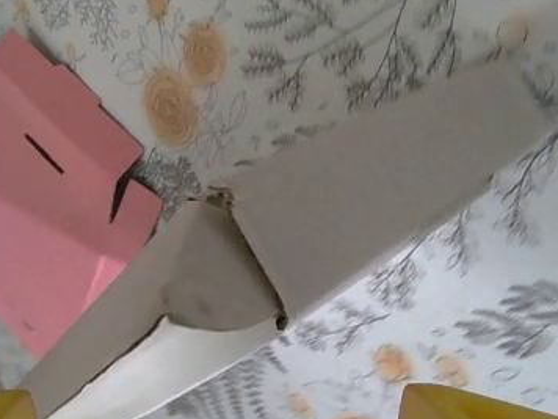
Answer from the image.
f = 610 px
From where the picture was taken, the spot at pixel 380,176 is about thirteen centimetres away.
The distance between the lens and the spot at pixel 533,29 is nineteen centimetres.
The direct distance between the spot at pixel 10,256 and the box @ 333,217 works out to forty-one centimetres.
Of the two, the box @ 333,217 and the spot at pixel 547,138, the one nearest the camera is the box @ 333,217.
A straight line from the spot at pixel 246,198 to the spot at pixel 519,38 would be twelve centimetres long.
